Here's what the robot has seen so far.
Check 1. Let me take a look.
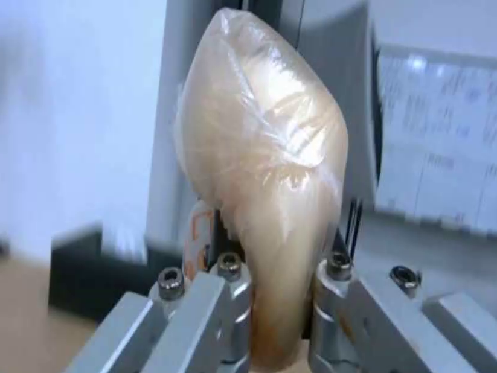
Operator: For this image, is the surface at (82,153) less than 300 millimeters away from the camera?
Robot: no
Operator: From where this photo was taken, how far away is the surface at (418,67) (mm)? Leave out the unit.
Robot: 2444
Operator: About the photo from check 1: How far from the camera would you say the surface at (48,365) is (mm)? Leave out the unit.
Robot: 445
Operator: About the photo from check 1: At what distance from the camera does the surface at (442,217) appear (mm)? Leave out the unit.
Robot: 2484
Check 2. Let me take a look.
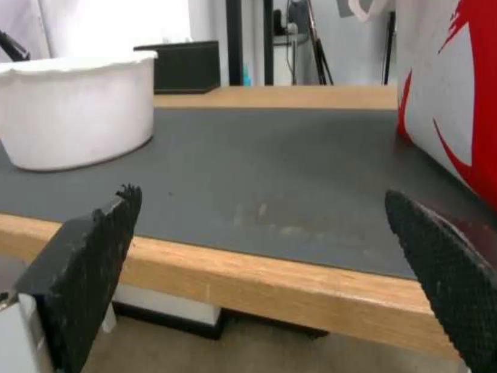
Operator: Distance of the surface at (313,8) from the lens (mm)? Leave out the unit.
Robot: 2860
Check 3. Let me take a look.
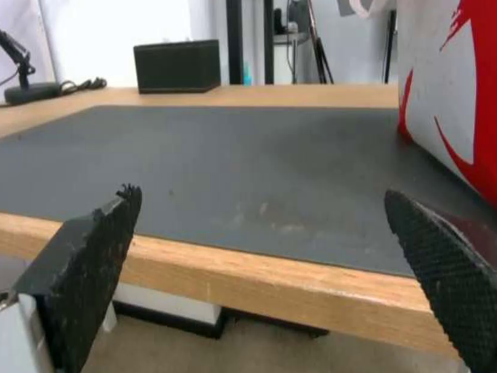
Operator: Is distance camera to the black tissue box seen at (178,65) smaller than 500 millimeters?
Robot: no
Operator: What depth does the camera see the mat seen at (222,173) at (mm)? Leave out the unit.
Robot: 334
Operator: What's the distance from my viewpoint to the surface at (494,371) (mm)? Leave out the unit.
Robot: 75
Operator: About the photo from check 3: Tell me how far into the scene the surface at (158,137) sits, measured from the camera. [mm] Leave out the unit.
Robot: 461
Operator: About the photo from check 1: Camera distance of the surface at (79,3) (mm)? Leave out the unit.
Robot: 621
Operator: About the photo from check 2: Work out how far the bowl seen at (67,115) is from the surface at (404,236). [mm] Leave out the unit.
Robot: 352
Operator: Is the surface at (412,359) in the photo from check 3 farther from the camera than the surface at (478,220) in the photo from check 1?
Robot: no
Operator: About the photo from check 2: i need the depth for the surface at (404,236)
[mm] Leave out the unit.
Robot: 115
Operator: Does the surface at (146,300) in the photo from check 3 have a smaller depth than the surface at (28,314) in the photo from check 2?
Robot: no
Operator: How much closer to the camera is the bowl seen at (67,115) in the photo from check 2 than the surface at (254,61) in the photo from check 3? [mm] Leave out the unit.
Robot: 950
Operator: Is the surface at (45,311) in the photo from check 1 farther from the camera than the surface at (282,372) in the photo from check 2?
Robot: no
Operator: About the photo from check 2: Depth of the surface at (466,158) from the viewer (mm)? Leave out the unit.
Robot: 224
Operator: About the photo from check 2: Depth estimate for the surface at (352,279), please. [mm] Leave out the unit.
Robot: 197
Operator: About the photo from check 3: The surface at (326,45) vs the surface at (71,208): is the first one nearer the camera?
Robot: no
